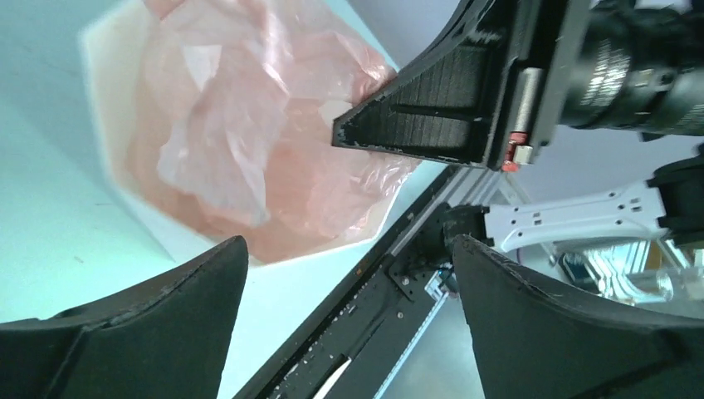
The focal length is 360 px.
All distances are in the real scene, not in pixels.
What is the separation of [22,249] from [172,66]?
0.341m

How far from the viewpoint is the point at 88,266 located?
15.63 inches

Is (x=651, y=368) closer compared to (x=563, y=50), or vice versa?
(x=651, y=368)

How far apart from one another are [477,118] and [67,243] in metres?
0.446

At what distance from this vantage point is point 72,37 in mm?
457

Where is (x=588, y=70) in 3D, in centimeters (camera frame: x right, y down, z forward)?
(11.0, -6.1, 16.5)

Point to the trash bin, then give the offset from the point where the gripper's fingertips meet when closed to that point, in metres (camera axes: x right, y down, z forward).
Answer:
(100,83), offset (-0.135, -0.081, 0.041)

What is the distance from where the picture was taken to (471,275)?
127 mm

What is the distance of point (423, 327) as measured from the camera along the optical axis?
0.585 meters

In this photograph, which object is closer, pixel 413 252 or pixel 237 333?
pixel 237 333

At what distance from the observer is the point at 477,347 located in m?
0.122

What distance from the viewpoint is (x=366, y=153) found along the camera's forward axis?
0.206 meters

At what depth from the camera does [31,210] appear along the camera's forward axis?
38.7 cm

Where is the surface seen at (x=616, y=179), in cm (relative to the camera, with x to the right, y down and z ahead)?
(49.1, -4.1, 66.0)

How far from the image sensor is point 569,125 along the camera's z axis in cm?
18.8

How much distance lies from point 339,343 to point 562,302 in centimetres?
47.4

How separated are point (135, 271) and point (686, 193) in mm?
629
